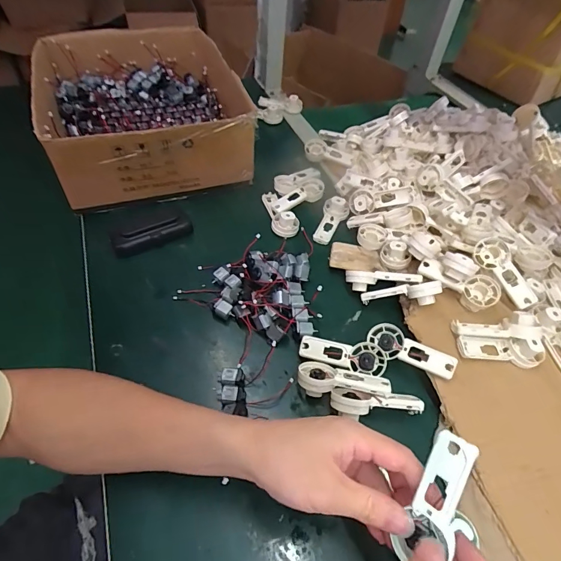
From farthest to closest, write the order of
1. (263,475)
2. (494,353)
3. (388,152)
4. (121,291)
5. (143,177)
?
1. (388,152)
2. (143,177)
3. (121,291)
4. (494,353)
5. (263,475)

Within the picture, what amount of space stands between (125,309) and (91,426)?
180mm

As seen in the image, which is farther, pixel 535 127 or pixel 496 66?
pixel 496 66

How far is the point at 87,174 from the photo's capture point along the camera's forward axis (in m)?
0.511

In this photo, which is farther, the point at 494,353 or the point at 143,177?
the point at 143,177

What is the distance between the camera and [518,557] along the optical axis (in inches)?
12.45

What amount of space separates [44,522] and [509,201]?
2.435 feet

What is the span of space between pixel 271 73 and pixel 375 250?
0.661m

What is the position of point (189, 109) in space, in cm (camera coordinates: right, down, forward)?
(-17.8, -33.4, 73.9)

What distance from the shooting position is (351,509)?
0.826ft

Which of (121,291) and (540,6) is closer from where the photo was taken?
(121,291)

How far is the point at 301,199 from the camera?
58.9 cm

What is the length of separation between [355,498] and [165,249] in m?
0.397

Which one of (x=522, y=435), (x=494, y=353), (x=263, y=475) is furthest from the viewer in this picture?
(x=494, y=353)

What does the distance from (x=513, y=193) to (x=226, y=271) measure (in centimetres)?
43.7

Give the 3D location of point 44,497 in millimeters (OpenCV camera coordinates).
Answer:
(-286, 264, 459)

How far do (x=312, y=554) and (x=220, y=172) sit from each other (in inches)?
19.37

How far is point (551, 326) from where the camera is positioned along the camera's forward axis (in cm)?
43.5

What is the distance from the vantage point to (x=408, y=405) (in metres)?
0.378

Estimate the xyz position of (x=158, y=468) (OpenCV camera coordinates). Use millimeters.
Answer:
(-100, 153, 307)

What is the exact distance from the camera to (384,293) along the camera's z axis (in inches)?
18.07

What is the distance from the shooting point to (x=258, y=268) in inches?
19.02

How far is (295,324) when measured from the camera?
442mm
